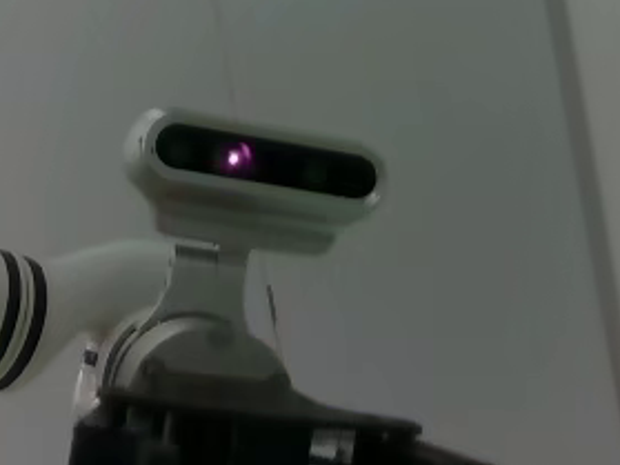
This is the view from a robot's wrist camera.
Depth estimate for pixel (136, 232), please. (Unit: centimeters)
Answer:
Around 146.2 centimeters.
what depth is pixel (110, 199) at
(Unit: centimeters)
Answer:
The camera is 146.4 centimeters from pixel (110, 199).
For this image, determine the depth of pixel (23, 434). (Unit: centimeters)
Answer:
The camera is 147.3 centimeters from pixel (23, 434).
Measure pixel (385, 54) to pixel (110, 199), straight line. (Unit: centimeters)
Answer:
Roughly 33.6 centimeters.
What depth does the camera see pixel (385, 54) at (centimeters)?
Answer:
About 144.1 centimeters from the camera.
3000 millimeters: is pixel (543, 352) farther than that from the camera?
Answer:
No.
